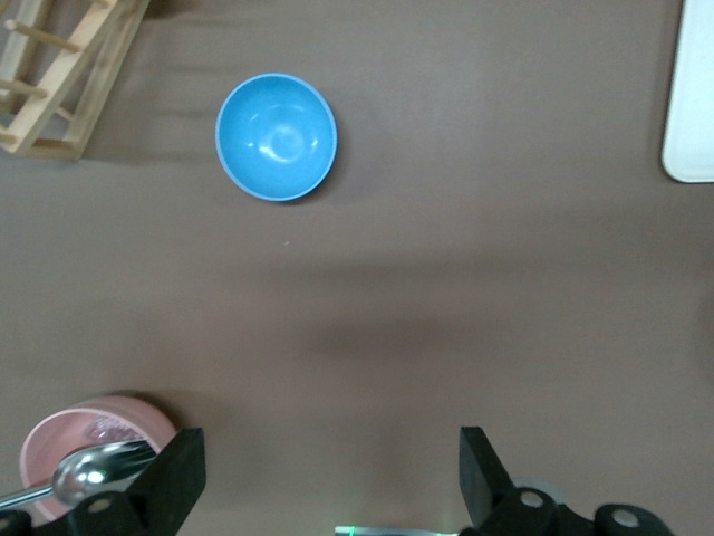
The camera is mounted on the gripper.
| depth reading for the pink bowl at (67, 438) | 591 mm |
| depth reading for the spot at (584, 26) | 470 mm |
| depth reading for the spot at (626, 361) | 554 mm |
